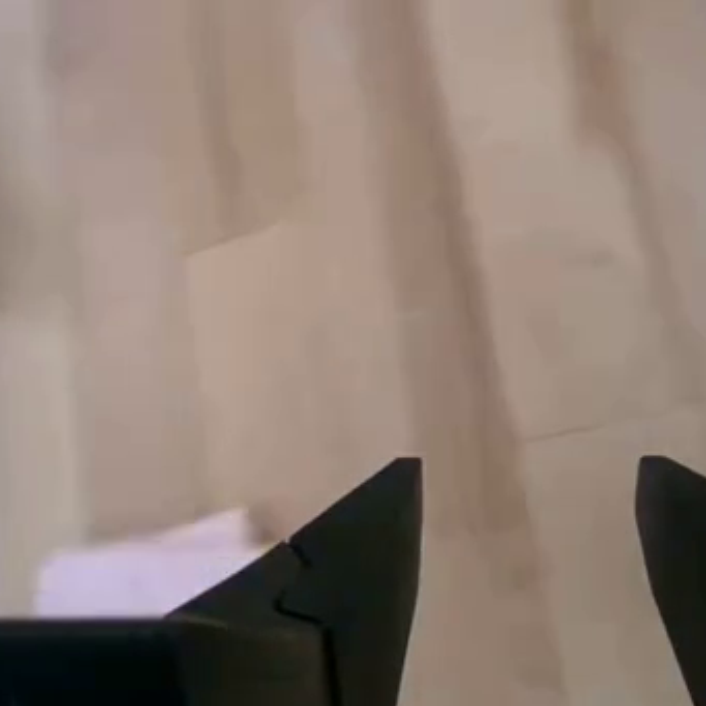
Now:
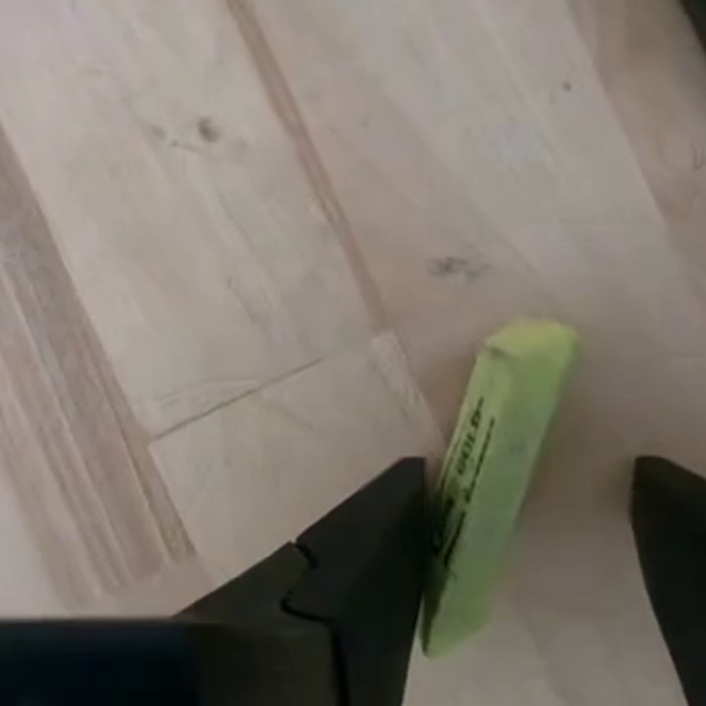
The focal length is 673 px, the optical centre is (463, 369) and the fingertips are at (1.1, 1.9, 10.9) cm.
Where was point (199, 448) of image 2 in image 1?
[551, 453]
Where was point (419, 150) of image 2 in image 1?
out of view
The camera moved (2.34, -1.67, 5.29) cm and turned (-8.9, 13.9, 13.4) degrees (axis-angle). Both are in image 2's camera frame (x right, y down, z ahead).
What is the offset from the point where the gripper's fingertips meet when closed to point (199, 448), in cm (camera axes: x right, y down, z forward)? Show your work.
Same point in image 1: (551, 453)
Lens distortion: small
Corrected for the turn = (551, 453) rotated by (8.9, -13.9, -13.4) degrees = (393, 345)
Disparity in x = 393 - 199 = 194 px
Pixels from centre = 393 - 463 = -70 px
Depth = (focal length * move right - pixels from centre * move ahead) / disparity = (673 * 2.34 - (-70) * 5.29) / 194 = (1574.82 - (-370.3)) / 194 = 1945.12 / 194 = 10.0 cm
Right of the camera = (x - centre x) * depth / focal length = (199 - 463) * 10.0 / 673 = -3.9 cm
Down from the camera = (y - centre y) * depth / focal length = (448 - 369) * 10.0 / 673 = 1.2 cm
From the fingertips = (right, down, depth) - fingertips = (-3.9, 1.2, 10.0) - (1.1, 1.9, 10.9) = (-5.0, -0.7, -0.9) cm
Would closing now pinch that exact spot? maybe
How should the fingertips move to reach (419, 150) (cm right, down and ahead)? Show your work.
Same point in image 1: out of view, so can't triangulate
Depth: about 9.2 cm
Right of the camera = (x - centre x) * depth / focal length = (419 - 463) * 9.2 / 673 = -0.6 cm
Down from the camera = (y - centre y) * depth / focal length = (150 - 369) * 9.2 / 673 = -3.0 cm
From the fingertips = (right, down, depth) - fingertips = (-0.6, -3.0, 9.2) - (1.1, 1.9, 10.9) = (-1.7, -4.9, -1.7) cm
Would closing now pinch that exact spot? no
